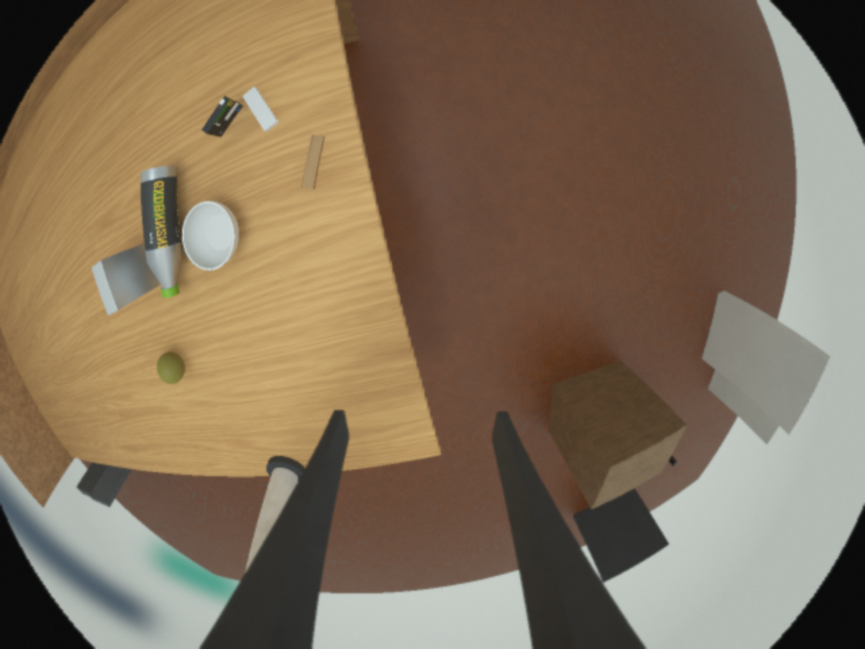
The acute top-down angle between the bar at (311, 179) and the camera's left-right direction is 77°.
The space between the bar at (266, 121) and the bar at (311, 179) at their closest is 53 mm.
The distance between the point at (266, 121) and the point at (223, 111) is 61 mm.
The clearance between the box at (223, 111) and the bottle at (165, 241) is 68 mm.
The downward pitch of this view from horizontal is 64°.
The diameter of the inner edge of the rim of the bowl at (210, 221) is 86 mm.
